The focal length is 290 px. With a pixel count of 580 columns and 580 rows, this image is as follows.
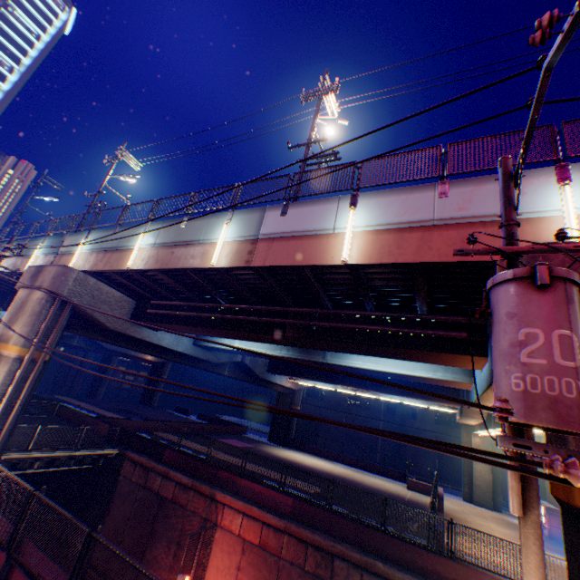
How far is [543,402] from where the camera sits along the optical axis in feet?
8.72

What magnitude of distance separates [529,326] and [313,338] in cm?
902

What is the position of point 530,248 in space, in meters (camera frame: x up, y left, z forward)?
(0.60, -3.47, 4.19)

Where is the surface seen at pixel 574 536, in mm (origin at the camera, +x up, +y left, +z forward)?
(-3894, -4497, 4590)

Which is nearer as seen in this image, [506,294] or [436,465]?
[506,294]

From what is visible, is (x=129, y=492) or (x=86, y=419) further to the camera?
(x=86, y=419)

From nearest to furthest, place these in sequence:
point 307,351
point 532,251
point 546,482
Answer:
point 532,251
point 307,351
point 546,482

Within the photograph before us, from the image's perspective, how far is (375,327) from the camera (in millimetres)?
10422

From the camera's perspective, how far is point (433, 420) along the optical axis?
132ft

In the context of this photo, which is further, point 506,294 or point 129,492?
point 129,492

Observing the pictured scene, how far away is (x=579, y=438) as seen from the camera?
455cm

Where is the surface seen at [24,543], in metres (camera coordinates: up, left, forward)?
(-5.40, 5.65, 6.18)

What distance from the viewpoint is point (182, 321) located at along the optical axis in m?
15.3

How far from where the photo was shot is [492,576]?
10.5 meters

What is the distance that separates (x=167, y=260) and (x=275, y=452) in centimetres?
2620

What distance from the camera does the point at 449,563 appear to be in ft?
36.3

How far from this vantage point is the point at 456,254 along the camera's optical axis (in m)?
4.62

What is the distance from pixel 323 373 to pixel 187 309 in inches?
659

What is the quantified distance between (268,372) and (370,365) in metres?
17.5

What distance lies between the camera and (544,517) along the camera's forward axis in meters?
21.8

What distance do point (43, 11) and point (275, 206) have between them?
6609 cm

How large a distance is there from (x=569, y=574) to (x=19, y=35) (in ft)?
239

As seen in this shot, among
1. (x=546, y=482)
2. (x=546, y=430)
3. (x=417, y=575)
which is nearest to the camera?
(x=546, y=430)
